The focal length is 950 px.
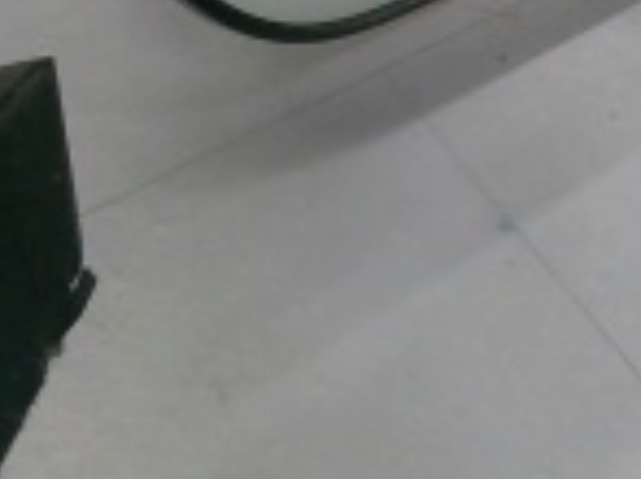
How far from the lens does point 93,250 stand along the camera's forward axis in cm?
16.9

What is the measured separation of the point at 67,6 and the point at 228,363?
0.09 metres

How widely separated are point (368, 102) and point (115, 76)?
0.05m

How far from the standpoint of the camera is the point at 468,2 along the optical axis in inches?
7.83

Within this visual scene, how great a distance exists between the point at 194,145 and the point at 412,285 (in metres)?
0.05

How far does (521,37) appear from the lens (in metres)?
0.19

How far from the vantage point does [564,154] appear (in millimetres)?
180

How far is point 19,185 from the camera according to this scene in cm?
9.1

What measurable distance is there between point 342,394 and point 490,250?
38mm

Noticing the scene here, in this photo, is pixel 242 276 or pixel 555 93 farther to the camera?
pixel 555 93

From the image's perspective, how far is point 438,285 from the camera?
166mm

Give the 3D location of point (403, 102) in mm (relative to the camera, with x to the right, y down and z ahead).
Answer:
(17, -27, 186)

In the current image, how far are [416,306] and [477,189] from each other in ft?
0.09

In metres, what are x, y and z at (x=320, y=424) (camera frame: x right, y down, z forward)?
(0.000, 0.030, 0.154)

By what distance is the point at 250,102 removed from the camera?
18.5cm

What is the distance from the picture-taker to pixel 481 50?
0.19 meters

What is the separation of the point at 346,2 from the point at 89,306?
6.7 cm

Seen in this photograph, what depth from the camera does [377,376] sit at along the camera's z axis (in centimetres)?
15.8

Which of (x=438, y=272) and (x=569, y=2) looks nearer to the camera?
(x=438, y=272)

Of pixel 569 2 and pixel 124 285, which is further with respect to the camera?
pixel 569 2

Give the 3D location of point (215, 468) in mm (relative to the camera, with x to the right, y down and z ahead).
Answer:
(-16, 35, 150)
